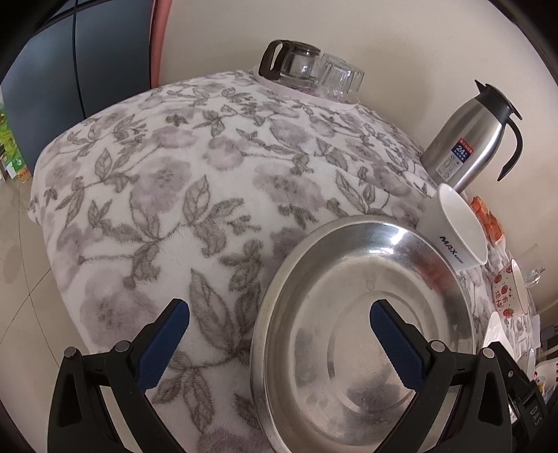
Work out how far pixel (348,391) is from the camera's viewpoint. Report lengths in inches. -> Approximately 5.0 inches.
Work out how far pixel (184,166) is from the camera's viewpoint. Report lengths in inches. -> Approximately 7.9 inches.
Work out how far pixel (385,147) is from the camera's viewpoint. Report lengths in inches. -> Approximately 13.7 inches.
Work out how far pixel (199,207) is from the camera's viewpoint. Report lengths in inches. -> Approximately 7.1 inches.
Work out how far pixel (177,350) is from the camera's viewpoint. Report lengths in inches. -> Approximately 4.6 inches.
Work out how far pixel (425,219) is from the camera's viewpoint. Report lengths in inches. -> Approximately 8.4 inches.
